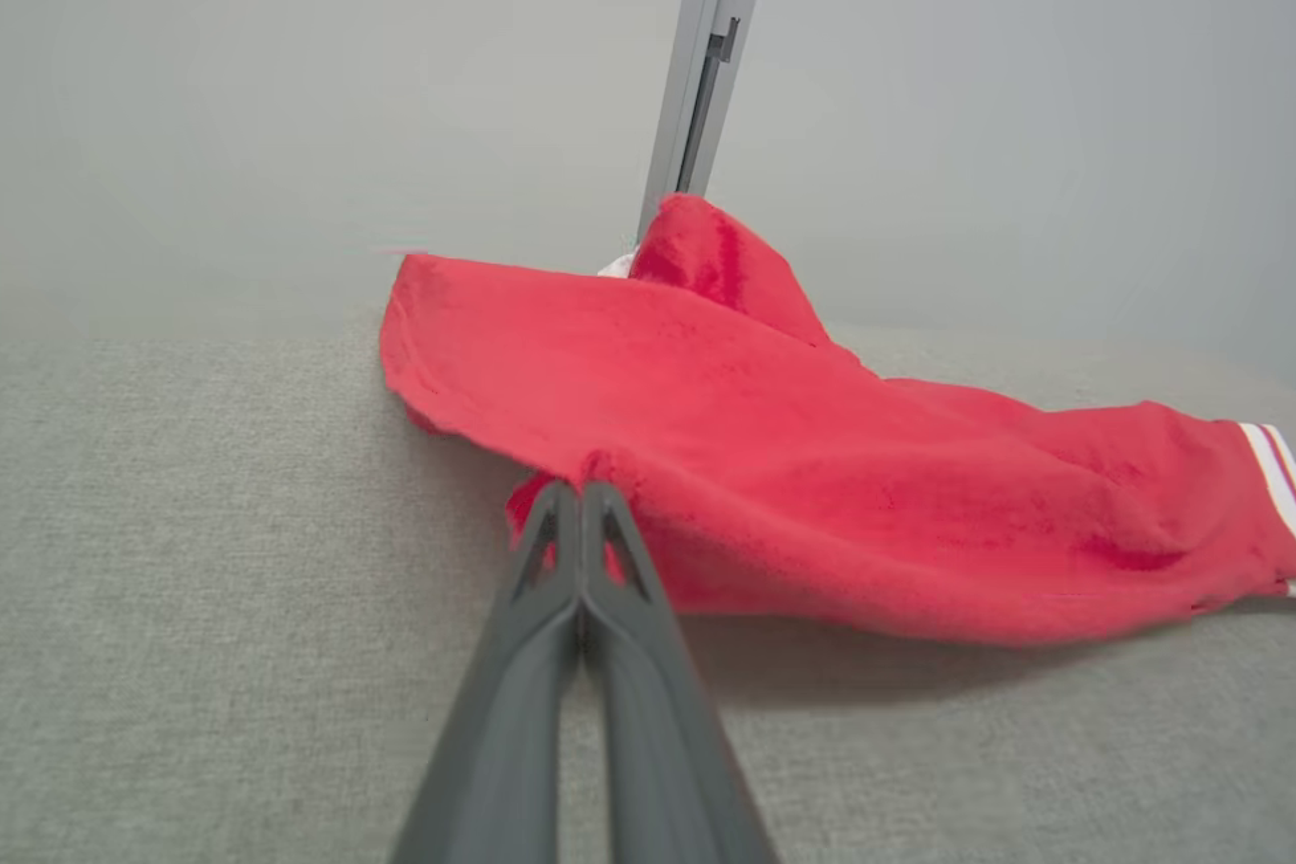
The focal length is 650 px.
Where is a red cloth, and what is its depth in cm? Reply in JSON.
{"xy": [912, 508], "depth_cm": 19.6}
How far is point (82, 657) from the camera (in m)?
0.157
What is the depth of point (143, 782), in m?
0.138
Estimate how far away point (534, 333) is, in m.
0.254
